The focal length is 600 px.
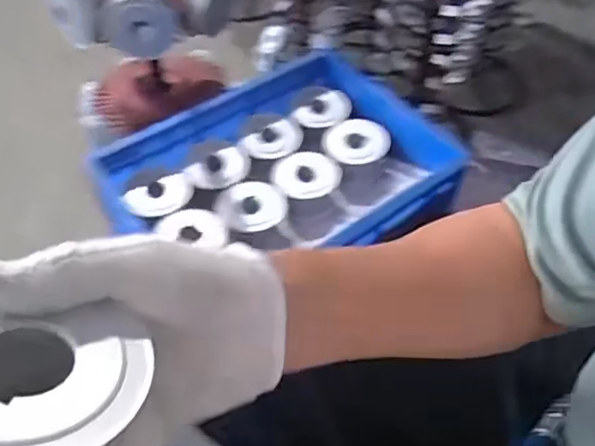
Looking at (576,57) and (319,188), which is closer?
(319,188)

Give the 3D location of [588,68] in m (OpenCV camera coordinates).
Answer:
(0.660, -0.351, 1.363)

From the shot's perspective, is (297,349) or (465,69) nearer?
(297,349)

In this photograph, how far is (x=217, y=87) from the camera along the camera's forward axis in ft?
3.550

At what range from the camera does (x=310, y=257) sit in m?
0.314

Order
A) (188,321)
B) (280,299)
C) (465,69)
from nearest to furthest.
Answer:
1. (188,321)
2. (280,299)
3. (465,69)

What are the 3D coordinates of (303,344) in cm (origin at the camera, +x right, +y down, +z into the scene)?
(0.3, 6.1, 30.2)

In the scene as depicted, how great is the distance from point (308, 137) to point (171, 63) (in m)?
0.357

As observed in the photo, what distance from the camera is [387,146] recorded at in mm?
839

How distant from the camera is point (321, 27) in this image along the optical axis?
107.5cm

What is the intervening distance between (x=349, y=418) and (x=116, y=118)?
757 mm

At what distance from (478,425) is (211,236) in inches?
14.96

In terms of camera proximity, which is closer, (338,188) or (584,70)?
(338,188)

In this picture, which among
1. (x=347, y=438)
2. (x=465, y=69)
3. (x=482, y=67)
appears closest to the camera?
(x=347, y=438)

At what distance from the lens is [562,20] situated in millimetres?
1508

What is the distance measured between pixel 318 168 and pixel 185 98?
358 millimetres

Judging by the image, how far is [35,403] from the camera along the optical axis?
0.654 ft

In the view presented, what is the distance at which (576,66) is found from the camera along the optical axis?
1355 millimetres

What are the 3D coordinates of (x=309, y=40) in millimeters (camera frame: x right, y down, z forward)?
(23, -355, 1172)

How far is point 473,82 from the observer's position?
129.6 cm

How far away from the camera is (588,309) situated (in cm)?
35.4

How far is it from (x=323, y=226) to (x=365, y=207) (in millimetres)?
68

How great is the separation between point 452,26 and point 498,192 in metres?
0.322
